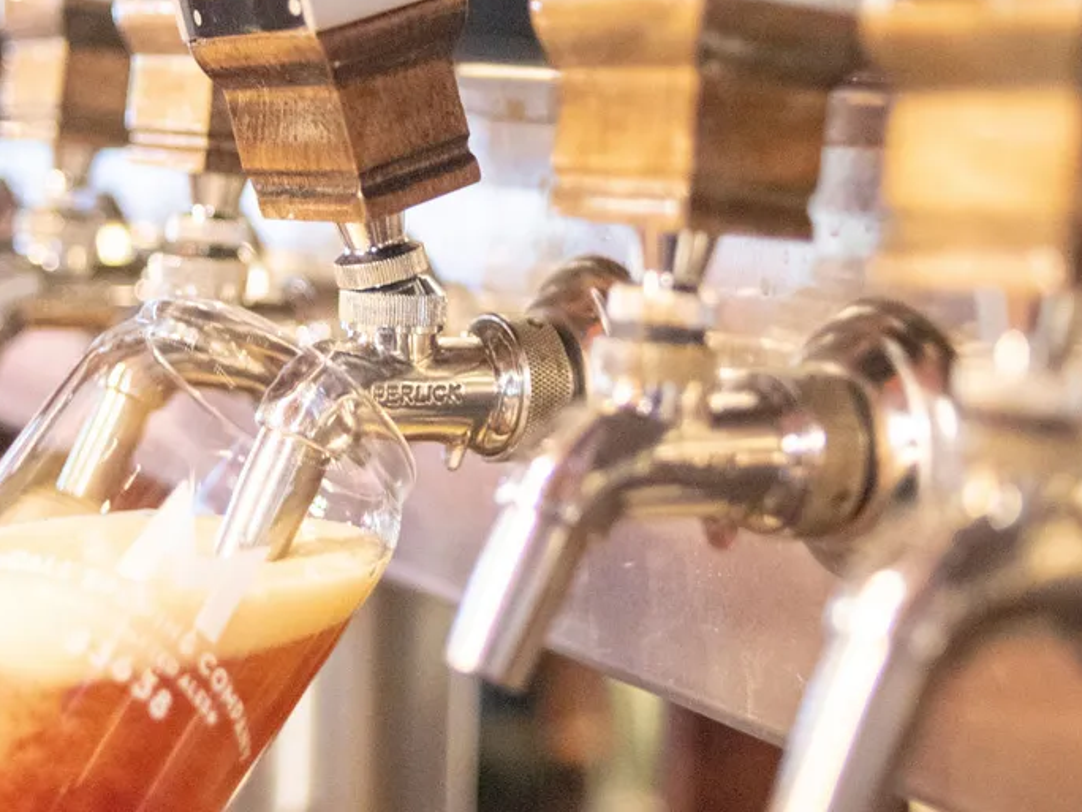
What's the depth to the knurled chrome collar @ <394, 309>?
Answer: ~61.5 cm
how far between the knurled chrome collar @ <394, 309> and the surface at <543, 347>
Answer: ~4.6 cm
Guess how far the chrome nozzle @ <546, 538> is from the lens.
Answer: ~52.2 cm
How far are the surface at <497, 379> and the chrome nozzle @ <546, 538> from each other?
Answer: ~10.8 cm
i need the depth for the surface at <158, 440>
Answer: ~65.0 cm
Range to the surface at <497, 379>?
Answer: ~62.6 cm
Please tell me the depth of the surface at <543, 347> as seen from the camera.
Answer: ~63.8 cm
